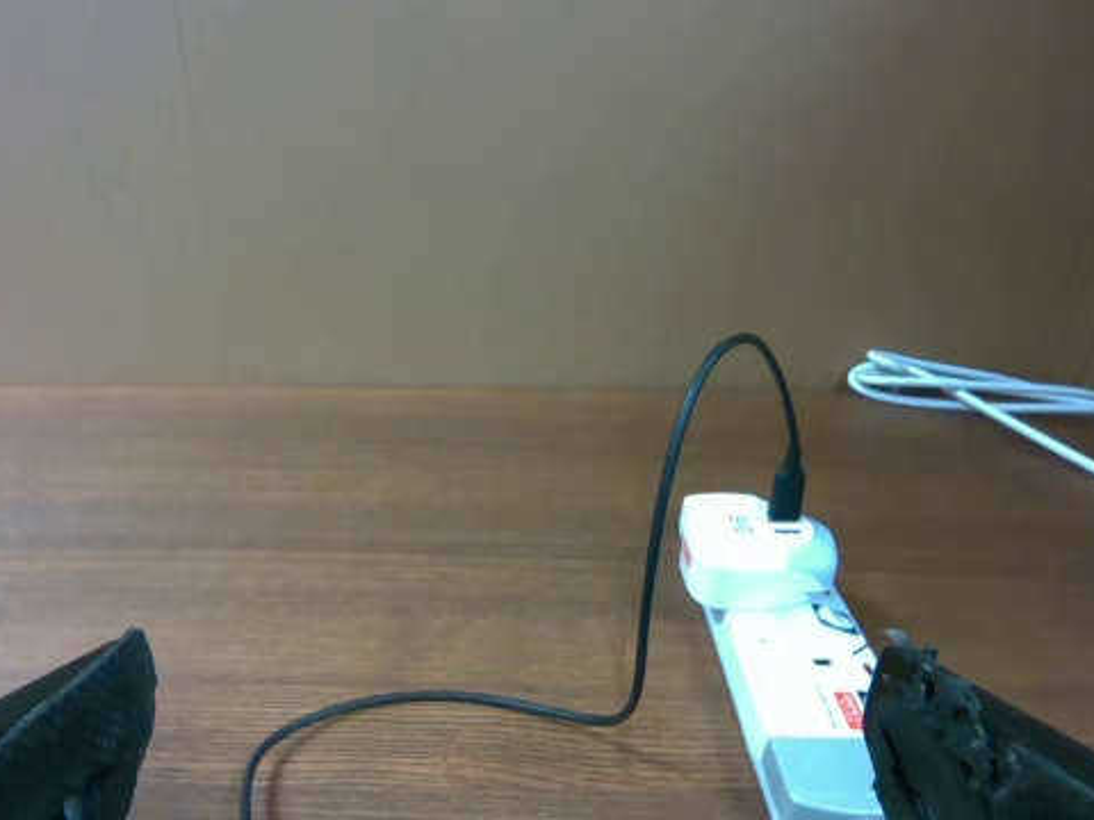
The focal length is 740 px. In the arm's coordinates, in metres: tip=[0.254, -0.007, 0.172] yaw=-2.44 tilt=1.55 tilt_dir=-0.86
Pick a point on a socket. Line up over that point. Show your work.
Socket: pixel (792, 661)
Where the gripper would land: below the picture
Gap right in the picture: about 0.122 m
Gap up in the picture: about 0.172 m
Picture right, in the arm's axes = (cos(yaw), sin(yaw)) = (cos(-2.44), sin(-2.44)) = (-0.764, -0.645)
Picture up, in the arm's axes = (-sin(yaw), cos(yaw)) = (0.645, -0.764)
Move = gap right * picture right + gap up * picture up = 0.122 * (-0.764, -0.645) + 0.172 * (0.645, -0.764) = (0.018, -0.210) m
New position = tip + move = (0.254, -0.007) + (0.018, -0.210) = (0.272, -0.217) m
Distance to move = sqrt(0.018^2 + (-0.210)^2) = 0.211 m
Already lined up (within 0.02 m)? 0.211 >= 0.02, so no
